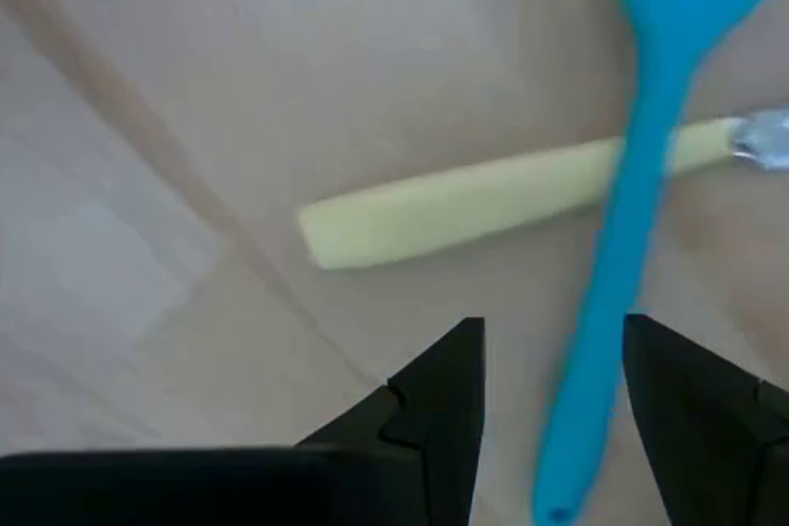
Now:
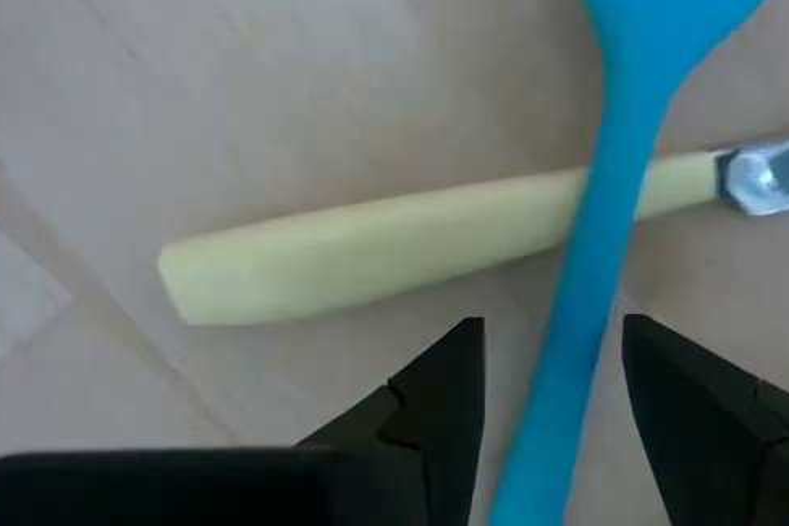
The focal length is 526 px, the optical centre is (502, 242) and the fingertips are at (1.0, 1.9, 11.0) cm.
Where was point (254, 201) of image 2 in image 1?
[365, 169]
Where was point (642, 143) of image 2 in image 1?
[668, 115]
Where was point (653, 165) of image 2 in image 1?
[679, 132]
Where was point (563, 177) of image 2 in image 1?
[603, 145]
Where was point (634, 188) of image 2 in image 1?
[662, 153]
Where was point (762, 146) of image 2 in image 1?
[773, 112]
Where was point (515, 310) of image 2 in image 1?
[573, 255]
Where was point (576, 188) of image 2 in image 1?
[614, 155]
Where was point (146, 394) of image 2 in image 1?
[285, 328]
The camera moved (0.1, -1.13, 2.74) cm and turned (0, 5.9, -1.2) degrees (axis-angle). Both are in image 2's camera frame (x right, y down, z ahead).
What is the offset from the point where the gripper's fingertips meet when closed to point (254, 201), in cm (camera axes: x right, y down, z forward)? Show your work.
In image 1: (365, 169)
Lens distortion: small
With the camera's turn undone = (365, 169) rotated by (0, -5.9, 1.2) degrees = (307, 163)
Disparity in x = 307 - 254 = 53 px
Pixels from centre = 307 - 502 = -195 px
Depth = (focal length * move right - pixels from centre * move ahead) / disparity = (526 * 0.1 - (-195) * 2.74) / 53 = (52.6 - (-534.3)) / 53 = 586.9 / 53 = 11.1 cm
Right of the camera = (x - centre x) * depth / focal length = (254 - 502) * 11.1 / 526 = -5.2 cm
Down from the camera = (y - centre y) * depth / focal length = (201 - 242) * 11.1 / 526 = -0.9 cm
Offset = (right, down, depth) - fingertips = (-5.2, -0.9, 11.1) - (1.0, 1.9, 11.0) = (-6.2, -2.8, 0.1) cm
If I closed now, would that point be between the fingertips? no
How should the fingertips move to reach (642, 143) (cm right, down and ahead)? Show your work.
In image 1: (668, 115)
Lens distortion: small
With the camera's turn undone = (668, 115) rotated by (0, -5.9, 1.2) degrees = (613, 121)
Disparity in x = 613 - 642 = -29 px
Pixels from centre = 613 - 502 = 111 px
Depth = (focal length * move right - pixels from centre * move ahead) / disparity = (526 * 0.1 - 111 * 2.74) / (-29) = (52.6 - 304.14) / (-29) = -251.54 / (-29) = 8.7 cm
Right of the camera = (x - centre x) * depth / focal length = (642 - 502) * 8.7 / 526 = 2.3 cm
Down from the camera = (y - centre y) * depth / focal length = (143 - 242) * 8.7 / 526 = -1.6 cm
Offset = (right, down, depth) - fingertips = (2.3, -1.6, 8.7) - (1.0, 1.9, 11.0) = (1.3, -3.5, -2.3) cm
If I closed now, would that point be between the fingertips? no
